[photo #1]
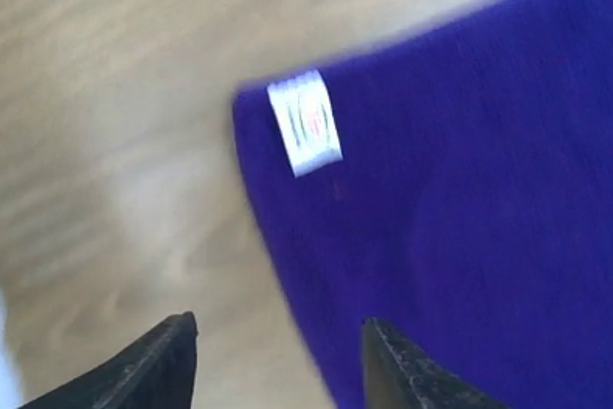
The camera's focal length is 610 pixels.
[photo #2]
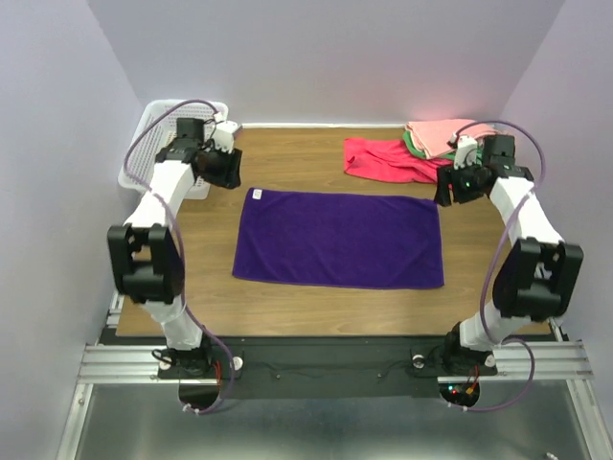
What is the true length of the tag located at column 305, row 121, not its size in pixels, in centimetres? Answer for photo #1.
About 4.0 centimetres

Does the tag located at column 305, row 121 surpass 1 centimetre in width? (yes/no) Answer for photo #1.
Yes

